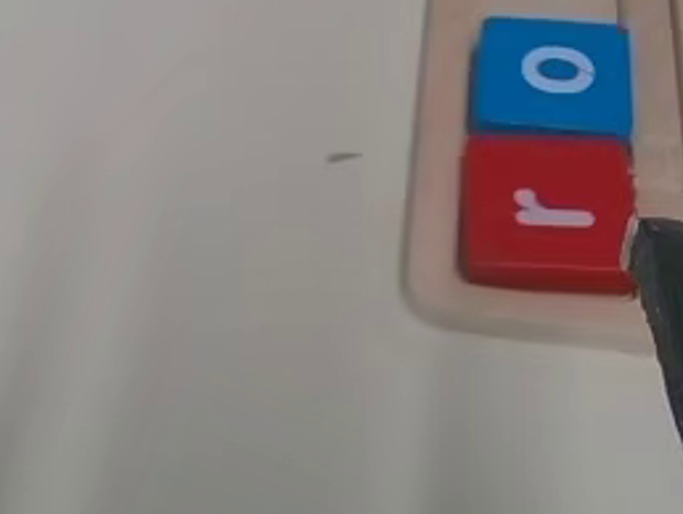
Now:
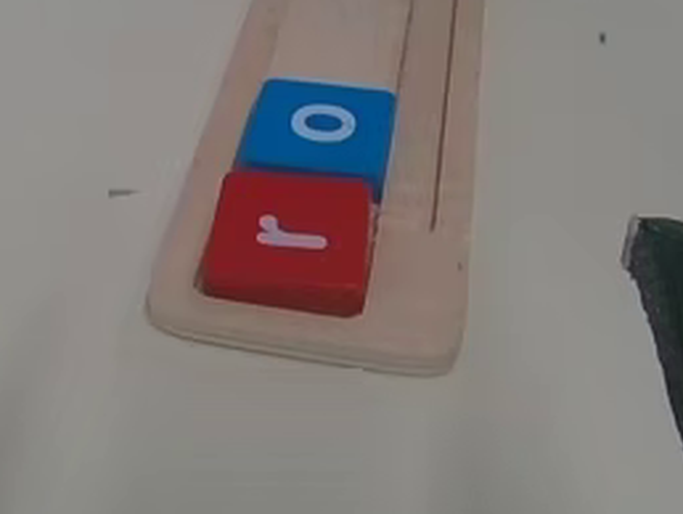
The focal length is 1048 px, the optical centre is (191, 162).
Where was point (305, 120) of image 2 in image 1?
[537, 67]
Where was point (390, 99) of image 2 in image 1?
[622, 35]
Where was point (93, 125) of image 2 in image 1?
[295, 76]
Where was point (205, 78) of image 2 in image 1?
[402, 10]
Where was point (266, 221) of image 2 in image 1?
[522, 196]
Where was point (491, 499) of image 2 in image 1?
out of view
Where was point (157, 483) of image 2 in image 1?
[454, 498]
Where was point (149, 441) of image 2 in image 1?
[436, 450]
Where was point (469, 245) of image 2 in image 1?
out of view
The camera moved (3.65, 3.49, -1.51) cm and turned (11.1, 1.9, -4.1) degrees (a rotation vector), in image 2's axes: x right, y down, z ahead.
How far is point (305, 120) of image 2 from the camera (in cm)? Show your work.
In image 1: (537, 67)
Lens distortion: small
Without the rotation = (537, 67) rotated by (-11.1, -1.9, 4.1) degrees = (499, 294)
Disparity in x = 499 - 305 = 194 px
Pixels from centre = 499 - 191 = 308 px
Depth = (focal length * move right - pixels from centre * move ahead) / disparity = (1048 * 3.65 - 308 * (-1.51)) / 194 = (3825.2 - (-465.08)) / 194 = 4290.28 / 194 = 22.1 cm
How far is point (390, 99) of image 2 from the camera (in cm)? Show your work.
In image 1: (622, 35)
Lens distortion: small
Without the rotation = (622, 35) rotated by (-11.1, -1.9, 4.1) degrees = (582, 268)
Disparity in x = 582 - 390 = 192 px
Pixels from centre = 582 - 191 = 391 px
Depth = (focal length * move right - pixels from centre * move ahead) / disparity = (1048 * 3.65 - 391 * (-1.51)) / 192 = (3825.2 - (-590.41)) / 192 = 4415.61 / 192 = 23.0 cm
